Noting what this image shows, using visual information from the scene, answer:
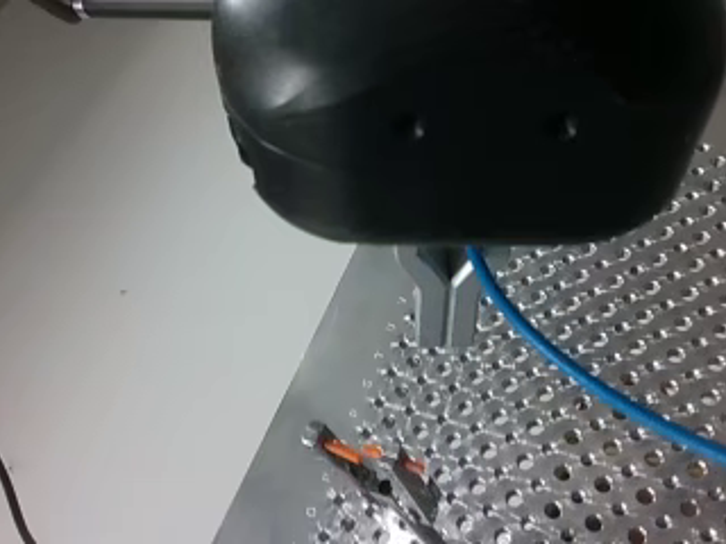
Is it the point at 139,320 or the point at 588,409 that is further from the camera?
the point at 139,320

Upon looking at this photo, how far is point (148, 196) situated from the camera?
5.531 feet

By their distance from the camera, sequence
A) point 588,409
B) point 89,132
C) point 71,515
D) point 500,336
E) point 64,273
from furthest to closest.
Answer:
point 89,132 → point 64,273 → point 71,515 → point 500,336 → point 588,409

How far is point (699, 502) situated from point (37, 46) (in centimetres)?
240.5

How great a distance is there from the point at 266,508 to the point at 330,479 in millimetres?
39

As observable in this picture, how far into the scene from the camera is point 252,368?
132.1 centimetres

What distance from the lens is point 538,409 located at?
0.369 metres

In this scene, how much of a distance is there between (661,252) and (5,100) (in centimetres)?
217.1

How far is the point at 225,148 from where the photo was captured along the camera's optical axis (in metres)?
1.707

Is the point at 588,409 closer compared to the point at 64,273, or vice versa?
the point at 588,409

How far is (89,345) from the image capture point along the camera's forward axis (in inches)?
57.73

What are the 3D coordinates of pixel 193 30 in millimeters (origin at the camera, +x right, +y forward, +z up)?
(-486, 2033, 696)

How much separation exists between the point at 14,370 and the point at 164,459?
45.3 cm

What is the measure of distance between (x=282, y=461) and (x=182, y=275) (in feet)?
3.817

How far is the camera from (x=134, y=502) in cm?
123.2

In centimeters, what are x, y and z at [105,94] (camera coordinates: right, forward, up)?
(-72.0, 198.5, 49.9)

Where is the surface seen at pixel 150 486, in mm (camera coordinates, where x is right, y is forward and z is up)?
(-377, 1241, -382)

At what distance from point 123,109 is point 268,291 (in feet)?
2.720

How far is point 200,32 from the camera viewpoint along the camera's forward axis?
2.018m

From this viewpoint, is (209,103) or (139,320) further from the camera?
(209,103)

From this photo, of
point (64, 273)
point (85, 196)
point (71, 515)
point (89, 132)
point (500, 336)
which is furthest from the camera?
point (89, 132)

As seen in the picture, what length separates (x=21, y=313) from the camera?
1577mm

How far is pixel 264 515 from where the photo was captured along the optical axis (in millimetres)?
383
